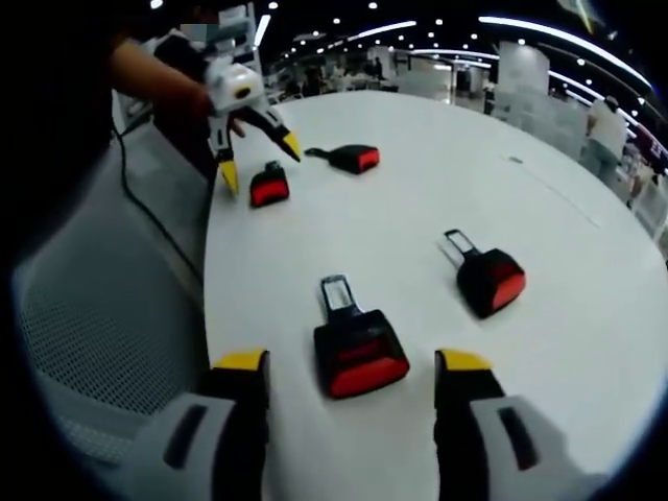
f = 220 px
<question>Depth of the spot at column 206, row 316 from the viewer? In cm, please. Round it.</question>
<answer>17 cm</answer>
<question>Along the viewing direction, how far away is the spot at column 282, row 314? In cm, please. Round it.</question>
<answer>16 cm</answer>
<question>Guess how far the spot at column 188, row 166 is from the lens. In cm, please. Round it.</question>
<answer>31 cm</answer>
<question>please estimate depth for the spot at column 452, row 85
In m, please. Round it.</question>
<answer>3.63 m</answer>
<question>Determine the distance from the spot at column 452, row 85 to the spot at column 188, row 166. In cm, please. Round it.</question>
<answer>598 cm</answer>
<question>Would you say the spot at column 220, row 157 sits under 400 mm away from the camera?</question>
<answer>yep</answer>
